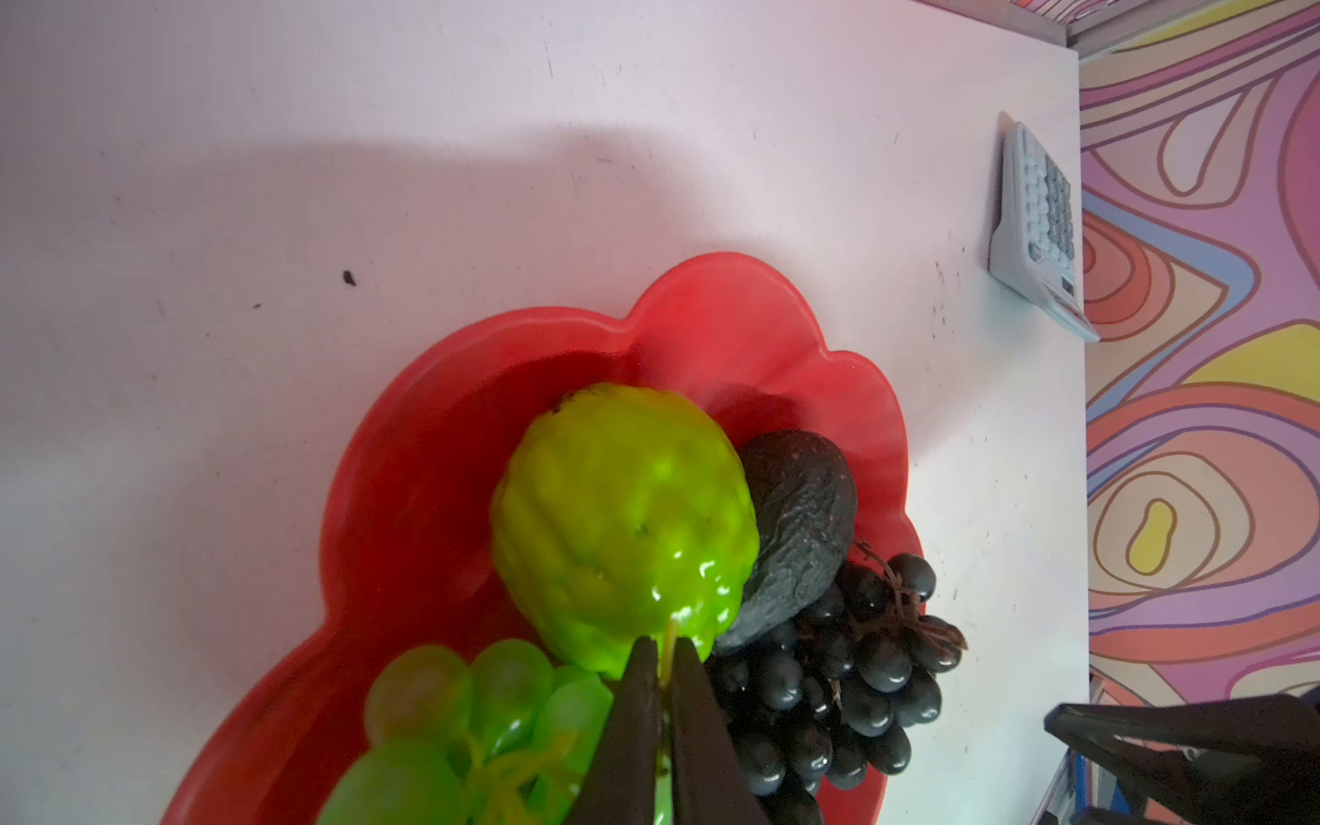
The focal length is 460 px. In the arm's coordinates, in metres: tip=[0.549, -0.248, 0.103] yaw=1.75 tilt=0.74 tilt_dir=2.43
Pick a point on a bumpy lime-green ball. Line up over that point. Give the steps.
Bumpy lime-green ball: at (625, 542)
Where the gripper would land: (625, 638)
Offset right in the picture ≈ -0.001 m
Offset up in the picture ≈ 0.022 m
Picture right, in the arm's axes = (cos(yaw), sin(yaw)) = (cos(1.75), sin(1.75)) = (-0.178, 0.984)
Picture up, in the arm's axes = (-sin(yaw), cos(yaw)) = (-0.984, -0.178)
Move = offset right × picture right + offset up × picture up = -0.001 × (-0.178, 0.984) + 0.022 × (-0.984, -0.178) = (-0.021, -0.005) m
Target = tip + move = (0.549, -0.248) + (-0.021, -0.005) = (0.528, -0.253) m
Length of the move = √((-0.021)² + (-0.005)²) = 0.022 m
Already lined up (within 0.02 m)? 0.022 ≥ 0.02, so no
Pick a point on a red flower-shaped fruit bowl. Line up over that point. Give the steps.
Red flower-shaped fruit bowl: at (717, 336)
Where the gripper would land: (625, 638)
Offset right in the picture ≈ 0.055 m
Offset up in the picture ≈ 0.070 m
Picture right, in the arm's axes = (cos(yaw), sin(yaw)) = (cos(1.75), sin(1.75)) = (-0.178, 0.984)
Picture up, in the arm's axes = (-sin(yaw), cos(yaw)) = (-0.984, -0.178)
Move = offset right × picture right + offset up × picture up = 0.055 × (-0.178, 0.984) + 0.070 × (-0.984, -0.178) = (-0.079, 0.042) m
Target = tip + move = (0.549, -0.248) + (-0.079, 0.042) = (0.470, -0.206) m
Length of the move = √((-0.079)² + 0.042²) = 0.089 m
Already lined up (within 0.02 m)? 0.089 ≥ 0.02, so no
